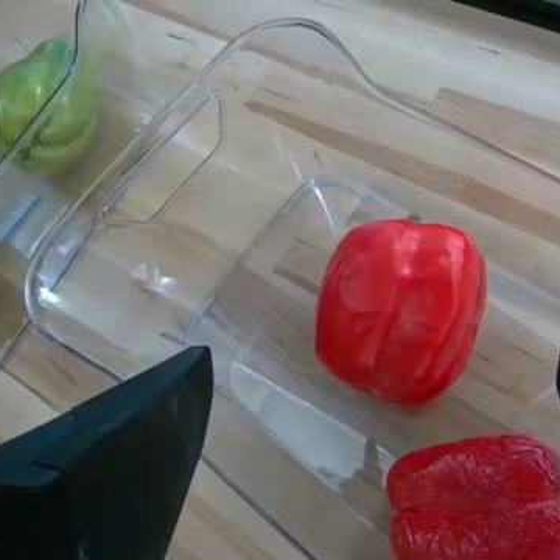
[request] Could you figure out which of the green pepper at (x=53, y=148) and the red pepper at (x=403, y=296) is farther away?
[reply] the green pepper
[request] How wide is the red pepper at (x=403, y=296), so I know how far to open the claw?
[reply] 2.7 inches
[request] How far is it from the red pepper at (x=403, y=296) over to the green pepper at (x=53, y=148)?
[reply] 9.4 inches
